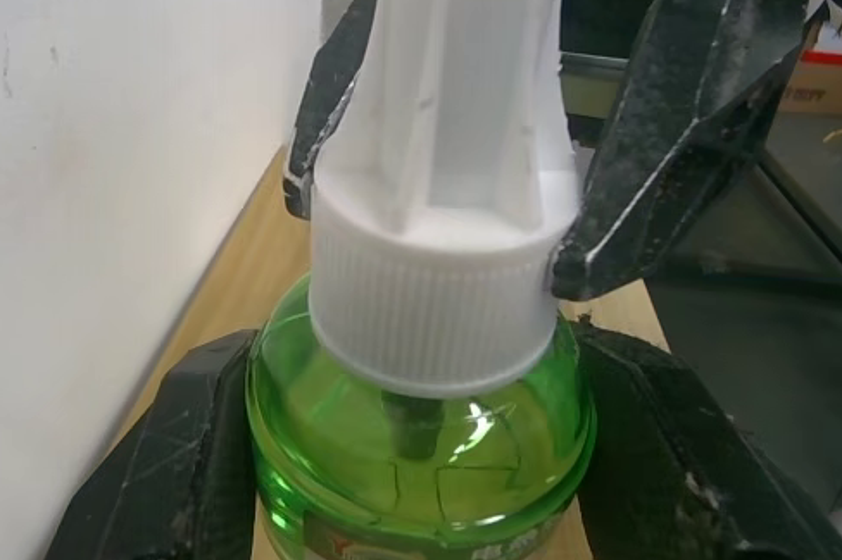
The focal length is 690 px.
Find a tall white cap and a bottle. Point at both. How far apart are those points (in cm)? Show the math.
Tall white cap: at (447, 197), depth: about 6.0 cm
Bottle: at (420, 410), depth: about 6.8 cm
Difference across the image: about 2.0 cm
Depth difference = 6.8 - 6.0 = 0.8 cm
Total distance = sqrt(difference across the image^2 + depth difference^2) = sqrt(2.0^2 + 0.8^2) = 2.2 cm
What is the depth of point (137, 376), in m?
0.37
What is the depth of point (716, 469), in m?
0.06
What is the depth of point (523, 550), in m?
0.07
